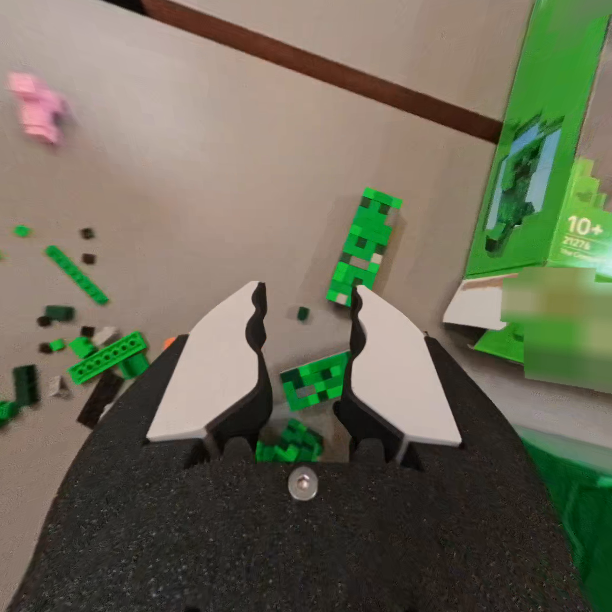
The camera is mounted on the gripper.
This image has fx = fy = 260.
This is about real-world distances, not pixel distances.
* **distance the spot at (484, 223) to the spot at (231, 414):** 9.6 inches
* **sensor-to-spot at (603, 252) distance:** 6.0 inches
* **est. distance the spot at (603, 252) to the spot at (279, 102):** 10.1 inches
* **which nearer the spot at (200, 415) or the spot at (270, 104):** The spot at (200, 415)
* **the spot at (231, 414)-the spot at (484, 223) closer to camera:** The spot at (231, 414)
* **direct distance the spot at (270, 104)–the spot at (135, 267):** 7.2 inches
